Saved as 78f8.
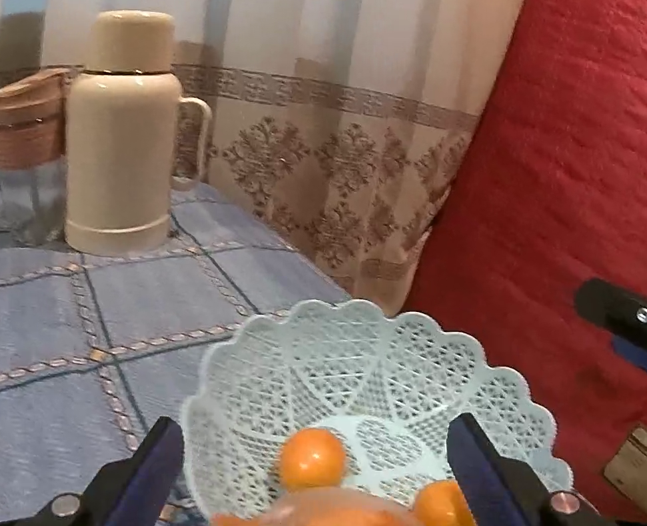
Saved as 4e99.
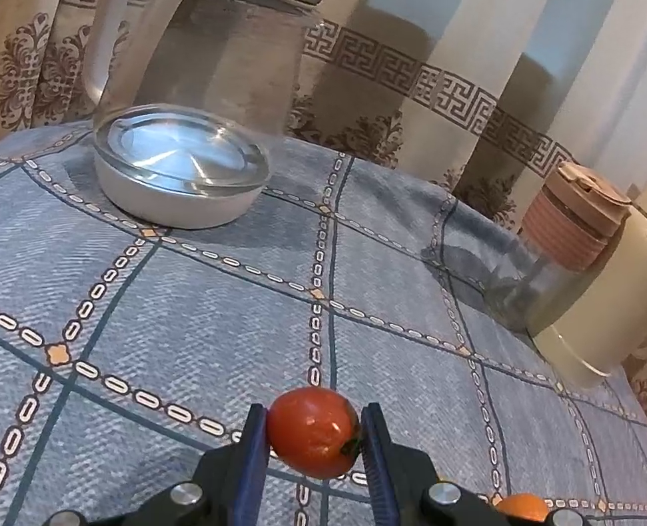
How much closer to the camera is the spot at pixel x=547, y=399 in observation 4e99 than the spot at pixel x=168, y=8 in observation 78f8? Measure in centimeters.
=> 19.2 cm
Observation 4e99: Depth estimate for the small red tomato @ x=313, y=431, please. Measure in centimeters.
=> about 10.9 cm
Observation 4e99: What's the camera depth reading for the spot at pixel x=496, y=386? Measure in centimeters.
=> about 28.8 cm
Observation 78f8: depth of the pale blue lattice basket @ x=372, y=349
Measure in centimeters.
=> about 28.7 cm
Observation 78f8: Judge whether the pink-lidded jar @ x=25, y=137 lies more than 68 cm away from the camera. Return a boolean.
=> false
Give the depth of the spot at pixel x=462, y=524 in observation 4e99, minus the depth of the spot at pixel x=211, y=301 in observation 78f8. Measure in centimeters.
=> -28.0 cm
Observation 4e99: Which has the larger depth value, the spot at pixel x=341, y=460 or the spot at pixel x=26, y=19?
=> the spot at pixel x=26, y=19
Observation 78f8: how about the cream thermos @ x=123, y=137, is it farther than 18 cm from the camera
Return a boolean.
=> true
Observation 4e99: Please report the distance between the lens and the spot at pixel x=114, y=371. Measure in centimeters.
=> about 16.6 cm
